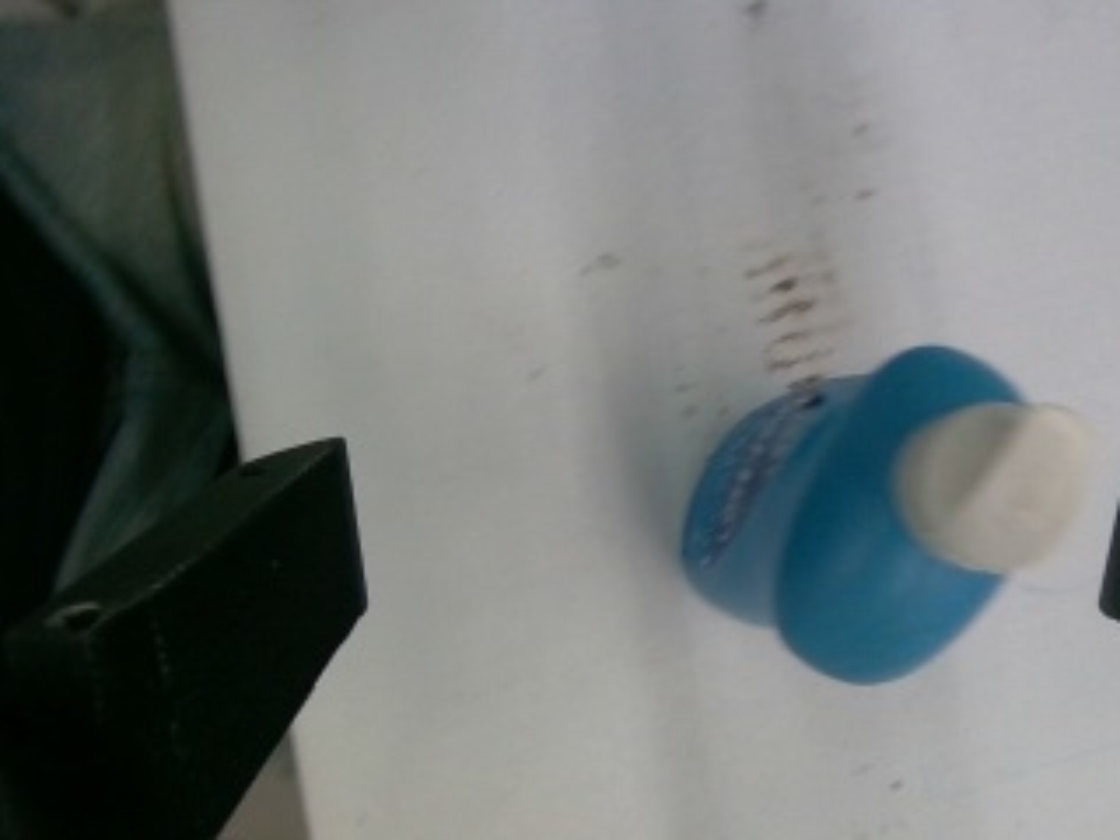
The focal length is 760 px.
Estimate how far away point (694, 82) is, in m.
0.35
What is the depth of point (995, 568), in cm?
14.6
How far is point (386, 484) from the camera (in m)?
0.31
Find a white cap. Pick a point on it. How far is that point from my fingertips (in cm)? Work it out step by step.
Where the fingertips would meet: at (720, 463), depth ≈ 11.2 cm
White cap: at (992, 484), depth ≈ 13.9 cm
Ahead = object depth − fingertip depth = 13.9 − 11.2 = 2.7 cm
Right of the fingertips ≈ 5.2 cm
Down from the fingertips ≈ 0.6 cm
Distance = √(ahead² + right² + down²) = √(2.7² + 5.2² + 0.6²) = 5.9 cm
